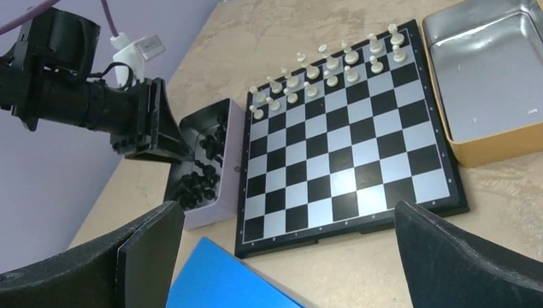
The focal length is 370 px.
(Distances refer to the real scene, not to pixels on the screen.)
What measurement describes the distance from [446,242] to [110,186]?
2.510ft

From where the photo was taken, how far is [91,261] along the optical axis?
3.40 inches

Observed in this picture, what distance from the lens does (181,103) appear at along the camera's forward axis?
30.23 inches

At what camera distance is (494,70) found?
1.338ft

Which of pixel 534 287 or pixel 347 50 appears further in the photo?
pixel 347 50

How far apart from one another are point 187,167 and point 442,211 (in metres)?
0.406

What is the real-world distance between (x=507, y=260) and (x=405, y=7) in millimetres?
539

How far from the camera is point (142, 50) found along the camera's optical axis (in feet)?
1.636

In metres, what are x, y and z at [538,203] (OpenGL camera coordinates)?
(0.244, -0.045, -0.321)

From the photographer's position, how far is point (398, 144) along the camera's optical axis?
41.5 cm

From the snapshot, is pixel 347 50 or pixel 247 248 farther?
pixel 347 50

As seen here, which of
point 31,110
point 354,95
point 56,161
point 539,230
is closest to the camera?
point 539,230

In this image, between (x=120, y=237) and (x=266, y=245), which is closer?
(x=120, y=237)

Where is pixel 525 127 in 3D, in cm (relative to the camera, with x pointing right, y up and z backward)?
(22.4, 2.3, -31.4)

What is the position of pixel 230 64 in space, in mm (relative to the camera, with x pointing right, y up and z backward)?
(-79, 173, -737)

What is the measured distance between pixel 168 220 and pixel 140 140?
0.363 m

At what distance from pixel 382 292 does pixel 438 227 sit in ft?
0.943

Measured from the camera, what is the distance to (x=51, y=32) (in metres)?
0.408

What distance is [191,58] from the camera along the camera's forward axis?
84.3 cm

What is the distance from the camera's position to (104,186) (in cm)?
77.5

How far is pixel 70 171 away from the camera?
749 millimetres

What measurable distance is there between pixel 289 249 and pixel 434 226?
1.161 ft

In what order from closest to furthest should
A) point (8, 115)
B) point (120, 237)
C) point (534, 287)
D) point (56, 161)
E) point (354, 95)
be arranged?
point (534, 287)
point (120, 237)
point (354, 95)
point (8, 115)
point (56, 161)
